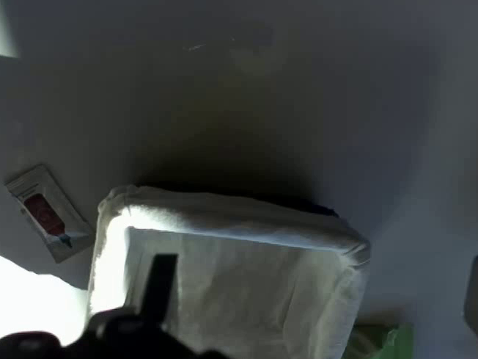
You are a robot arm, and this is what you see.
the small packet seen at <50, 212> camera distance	420 millimeters
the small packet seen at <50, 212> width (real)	35 millimeters
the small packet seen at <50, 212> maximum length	74 millimeters
